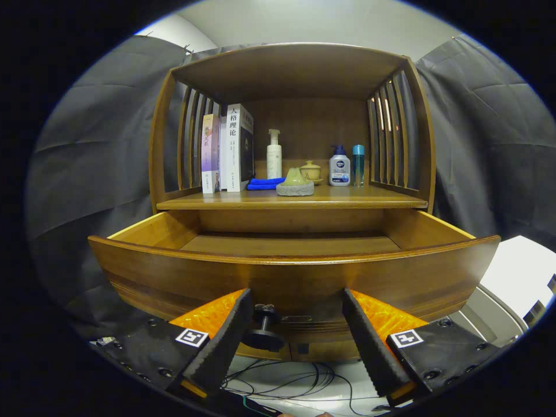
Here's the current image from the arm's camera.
(1) Looking at this photo, what's the depth of the surface at <267, 301>?
Solution: 132 mm
(2) How far away does the drawer seen at <299, 277> sit from the point where this was shot?
Solution: 125 mm
(3) what is distance of the surface at <261, 105> to the camera
Solution: 580 mm
(4) which one is more distant the surface at <386, 231> or the blue cloth
Solution: the blue cloth
